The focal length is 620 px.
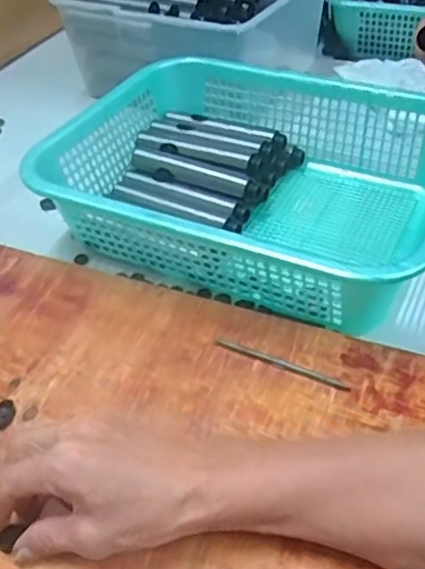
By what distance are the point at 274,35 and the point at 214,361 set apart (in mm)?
611

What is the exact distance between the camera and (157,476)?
373 mm

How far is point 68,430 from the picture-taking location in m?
0.390

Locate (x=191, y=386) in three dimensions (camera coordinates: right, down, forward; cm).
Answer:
(-1.6, 7.8, 48.7)

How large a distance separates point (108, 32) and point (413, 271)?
21.42 inches

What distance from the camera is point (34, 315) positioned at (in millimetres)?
560

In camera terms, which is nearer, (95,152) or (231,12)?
(95,152)

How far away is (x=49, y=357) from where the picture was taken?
0.522 meters

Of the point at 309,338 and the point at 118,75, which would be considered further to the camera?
the point at 118,75

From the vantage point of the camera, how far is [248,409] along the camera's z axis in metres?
0.466

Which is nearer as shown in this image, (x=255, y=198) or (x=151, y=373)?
(x=151, y=373)

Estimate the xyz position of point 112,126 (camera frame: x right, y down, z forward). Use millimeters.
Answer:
(-109, -173, 675)

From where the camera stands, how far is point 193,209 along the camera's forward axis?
0.637 meters

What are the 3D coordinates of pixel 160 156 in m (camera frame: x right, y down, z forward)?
(-0.057, -0.141, 0.678)

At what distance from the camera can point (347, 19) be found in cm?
90.6

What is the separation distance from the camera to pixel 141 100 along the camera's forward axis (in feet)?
2.343

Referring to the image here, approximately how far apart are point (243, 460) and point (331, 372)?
127 millimetres

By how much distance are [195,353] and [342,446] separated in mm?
160

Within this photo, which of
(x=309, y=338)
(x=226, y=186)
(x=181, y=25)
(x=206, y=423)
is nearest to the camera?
(x=206, y=423)

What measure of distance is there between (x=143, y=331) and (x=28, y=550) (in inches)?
7.49

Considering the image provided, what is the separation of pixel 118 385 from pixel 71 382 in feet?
0.122

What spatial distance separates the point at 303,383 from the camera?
48.1 centimetres

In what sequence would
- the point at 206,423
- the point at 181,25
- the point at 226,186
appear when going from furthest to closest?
the point at 181,25, the point at 226,186, the point at 206,423
